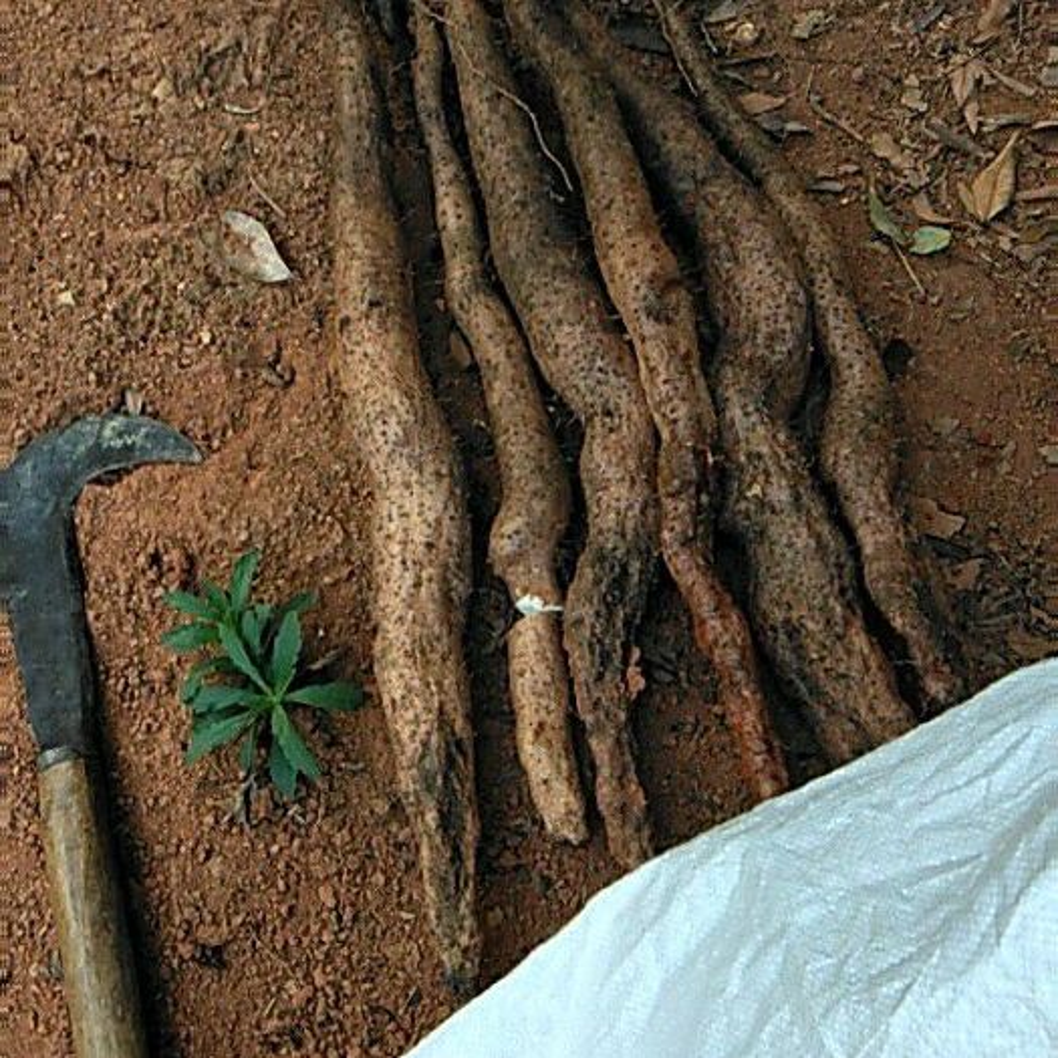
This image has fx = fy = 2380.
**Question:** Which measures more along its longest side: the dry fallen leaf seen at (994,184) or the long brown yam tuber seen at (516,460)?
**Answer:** the long brown yam tuber

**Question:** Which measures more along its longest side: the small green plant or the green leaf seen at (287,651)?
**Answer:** the small green plant

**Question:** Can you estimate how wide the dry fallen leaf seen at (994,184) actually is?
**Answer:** 0.1 feet

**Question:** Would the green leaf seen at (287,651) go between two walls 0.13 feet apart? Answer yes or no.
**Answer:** yes

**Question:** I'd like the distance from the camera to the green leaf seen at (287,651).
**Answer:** 5.7 feet

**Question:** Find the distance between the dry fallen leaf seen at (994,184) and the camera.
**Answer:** 6.5 feet

